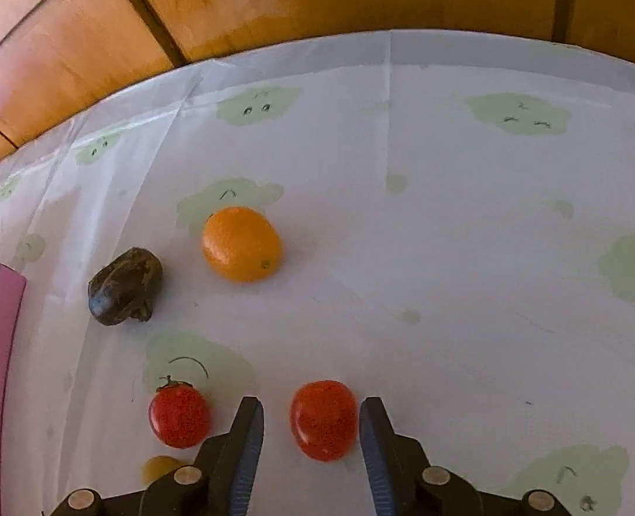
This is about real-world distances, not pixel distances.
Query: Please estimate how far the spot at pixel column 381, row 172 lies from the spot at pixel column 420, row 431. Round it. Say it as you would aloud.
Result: thirteen centimetres
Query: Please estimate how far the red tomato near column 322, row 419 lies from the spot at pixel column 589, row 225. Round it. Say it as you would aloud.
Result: sixteen centimetres
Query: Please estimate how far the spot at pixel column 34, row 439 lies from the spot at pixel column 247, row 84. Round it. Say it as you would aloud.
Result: thirty centimetres
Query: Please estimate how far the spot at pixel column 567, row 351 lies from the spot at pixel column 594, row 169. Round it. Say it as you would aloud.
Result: eleven centimetres
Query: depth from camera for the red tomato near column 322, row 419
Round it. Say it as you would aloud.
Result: twelve centimetres
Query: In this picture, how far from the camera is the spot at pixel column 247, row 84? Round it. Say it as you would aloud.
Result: twenty-six centimetres
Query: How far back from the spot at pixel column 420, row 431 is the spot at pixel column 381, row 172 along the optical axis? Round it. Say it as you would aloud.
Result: six centimetres
